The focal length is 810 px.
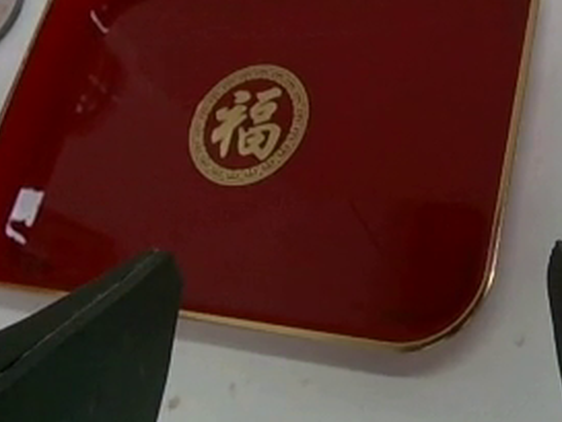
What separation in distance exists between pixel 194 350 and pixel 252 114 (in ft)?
0.32

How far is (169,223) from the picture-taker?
33.8 centimetres

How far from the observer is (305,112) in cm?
32.7

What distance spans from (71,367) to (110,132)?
27.8 cm

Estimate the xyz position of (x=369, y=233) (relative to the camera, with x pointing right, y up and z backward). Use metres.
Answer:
(0.032, -0.008, -0.294)

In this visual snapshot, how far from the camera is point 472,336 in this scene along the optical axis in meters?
0.27

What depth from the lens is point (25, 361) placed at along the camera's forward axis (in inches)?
3.82

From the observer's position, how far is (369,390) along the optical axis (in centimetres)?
27.5

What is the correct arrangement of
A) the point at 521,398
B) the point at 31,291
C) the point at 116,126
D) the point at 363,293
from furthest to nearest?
the point at 116,126 → the point at 31,291 → the point at 363,293 → the point at 521,398

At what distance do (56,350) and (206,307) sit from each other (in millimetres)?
215

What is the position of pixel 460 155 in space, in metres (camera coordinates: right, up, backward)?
(0.065, 0.020, -0.287)

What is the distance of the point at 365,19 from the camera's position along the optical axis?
330mm

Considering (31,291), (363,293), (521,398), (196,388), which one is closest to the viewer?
(521,398)

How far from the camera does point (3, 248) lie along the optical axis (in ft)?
1.21

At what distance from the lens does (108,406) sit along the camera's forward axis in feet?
0.39

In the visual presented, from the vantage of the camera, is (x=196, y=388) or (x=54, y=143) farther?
(x=54, y=143)

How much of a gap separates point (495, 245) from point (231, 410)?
11.2 centimetres

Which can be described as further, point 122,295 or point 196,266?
point 196,266

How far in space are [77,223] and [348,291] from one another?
0.13 m

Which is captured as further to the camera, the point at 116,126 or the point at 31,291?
the point at 116,126

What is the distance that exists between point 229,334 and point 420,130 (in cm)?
10.4

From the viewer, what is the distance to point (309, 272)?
0.30m

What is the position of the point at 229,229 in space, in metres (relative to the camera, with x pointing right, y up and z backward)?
(-0.019, -0.007, -0.323)
